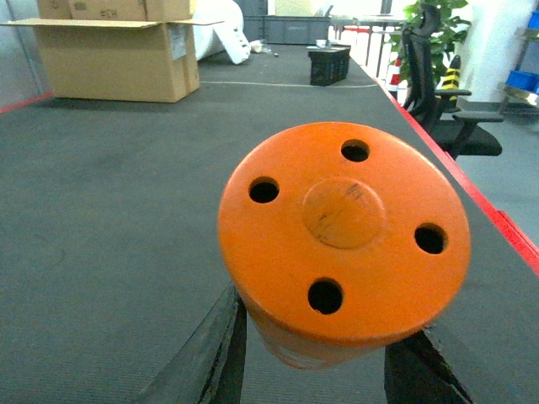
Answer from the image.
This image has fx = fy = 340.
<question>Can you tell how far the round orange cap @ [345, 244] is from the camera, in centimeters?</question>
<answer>6.2 centimeters or so.</answer>
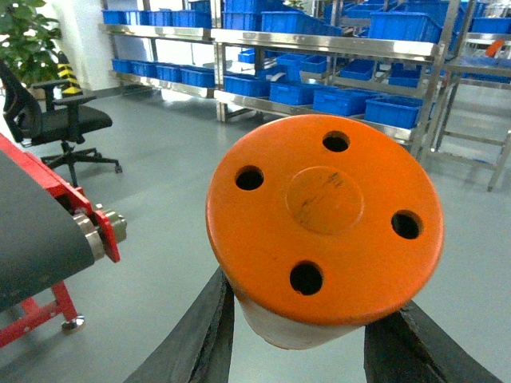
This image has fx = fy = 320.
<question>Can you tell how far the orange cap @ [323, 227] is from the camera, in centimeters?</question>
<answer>6.2 centimeters or so.</answer>
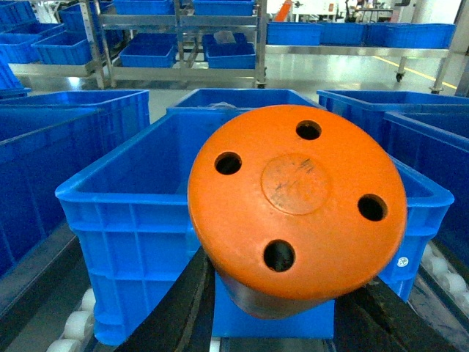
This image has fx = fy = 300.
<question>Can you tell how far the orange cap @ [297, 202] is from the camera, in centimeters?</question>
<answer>6.2 centimeters or so.</answer>
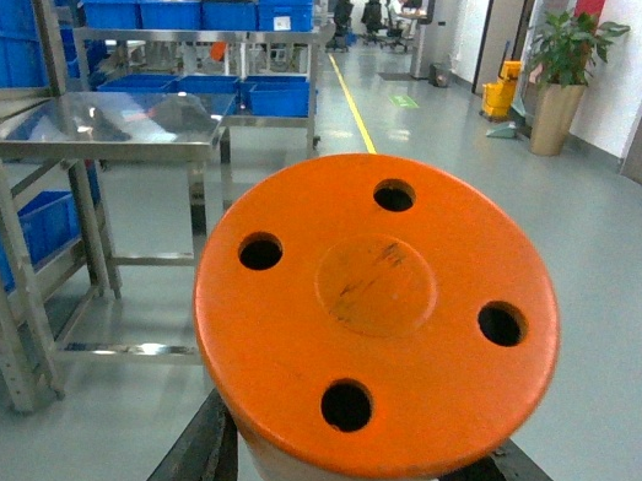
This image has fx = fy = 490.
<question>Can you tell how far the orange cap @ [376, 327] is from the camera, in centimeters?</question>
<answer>6.3 centimeters or so.</answer>
